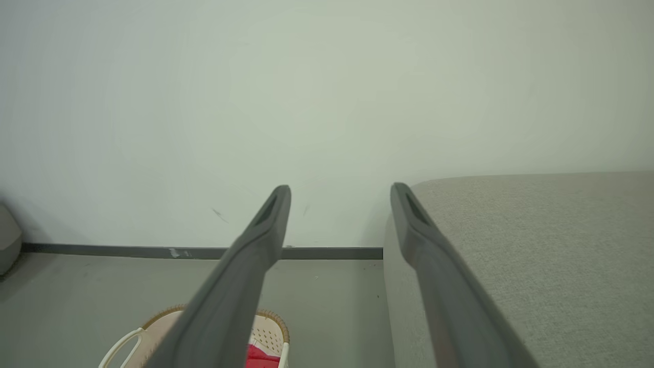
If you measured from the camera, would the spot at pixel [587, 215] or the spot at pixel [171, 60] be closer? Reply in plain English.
Of the two, the spot at pixel [587, 215] and the spot at pixel [171, 60], the one nearest the camera is the spot at pixel [587, 215].

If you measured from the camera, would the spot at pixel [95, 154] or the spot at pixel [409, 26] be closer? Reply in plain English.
Of the two, the spot at pixel [95, 154] and the spot at pixel [409, 26], the one nearest the camera is the spot at pixel [409, 26].

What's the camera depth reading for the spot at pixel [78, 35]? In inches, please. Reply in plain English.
Along the camera's viewing axis, the spot at pixel [78, 35] is 20.1in out.

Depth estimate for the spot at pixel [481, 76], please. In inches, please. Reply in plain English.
The camera sees the spot at pixel [481, 76] at a depth of 19.1in.

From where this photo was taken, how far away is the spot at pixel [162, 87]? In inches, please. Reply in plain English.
Seen from the camera, the spot at pixel [162, 87] lies at a depth of 21.9in.

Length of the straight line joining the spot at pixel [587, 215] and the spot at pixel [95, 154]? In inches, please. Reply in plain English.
The straight-line distance between the spot at pixel [587, 215] and the spot at pixel [95, 154] is 40.7in.

